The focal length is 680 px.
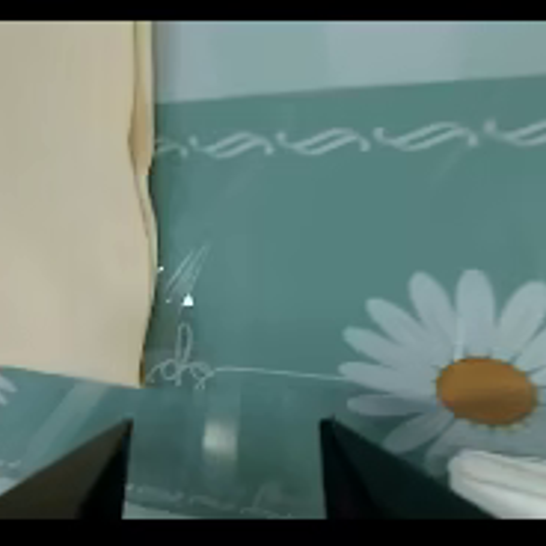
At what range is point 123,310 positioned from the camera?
328 mm

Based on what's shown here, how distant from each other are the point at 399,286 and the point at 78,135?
0.144 meters

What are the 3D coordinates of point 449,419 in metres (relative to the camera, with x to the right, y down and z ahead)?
(0.079, 0.066, 0.309)

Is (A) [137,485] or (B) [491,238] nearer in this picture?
(B) [491,238]

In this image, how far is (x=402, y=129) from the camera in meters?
0.241

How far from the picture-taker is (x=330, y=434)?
183 mm

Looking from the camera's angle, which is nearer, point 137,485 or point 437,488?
point 437,488

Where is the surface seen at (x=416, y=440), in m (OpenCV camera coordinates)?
(0.067, 0.079, 0.323)

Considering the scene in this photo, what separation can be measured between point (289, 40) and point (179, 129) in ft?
0.184

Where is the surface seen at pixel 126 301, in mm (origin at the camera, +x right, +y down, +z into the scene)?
(-71, 14, 325)

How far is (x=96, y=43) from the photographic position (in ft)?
0.829

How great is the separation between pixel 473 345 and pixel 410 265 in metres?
0.044

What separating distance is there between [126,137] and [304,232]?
0.263 feet

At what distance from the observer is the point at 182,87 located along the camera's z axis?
25.4cm

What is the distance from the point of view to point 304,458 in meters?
0.358

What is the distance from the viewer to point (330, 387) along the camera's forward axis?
1.048 ft

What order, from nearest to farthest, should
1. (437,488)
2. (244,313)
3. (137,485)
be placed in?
(437,488) → (244,313) → (137,485)

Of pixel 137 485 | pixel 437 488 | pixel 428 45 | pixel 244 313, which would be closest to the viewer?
pixel 437 488

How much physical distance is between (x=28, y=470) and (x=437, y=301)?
0.334 metres

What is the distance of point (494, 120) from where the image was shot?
0.231 meters

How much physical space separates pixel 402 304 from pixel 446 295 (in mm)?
18

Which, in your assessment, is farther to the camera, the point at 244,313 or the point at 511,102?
the point at 244,313

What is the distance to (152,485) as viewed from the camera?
42.1 centimetres
